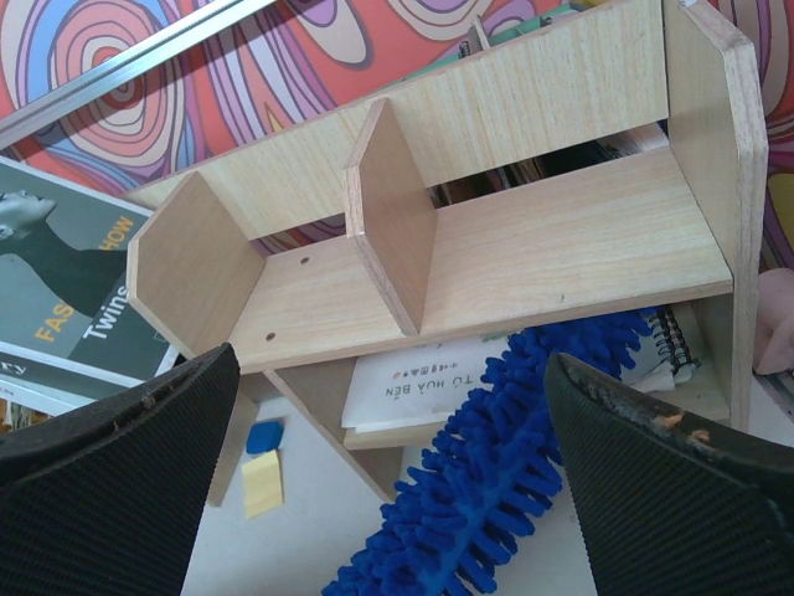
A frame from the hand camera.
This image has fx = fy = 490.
(1) How far should I advance the hand so its fingertips are level with the white booklet @ 422,373? Roughly is fine.
Solution: 16 cm.
(2) Operator question: is the white booklet @ 422,373 to the gripper's left in this view?
Solution: No.
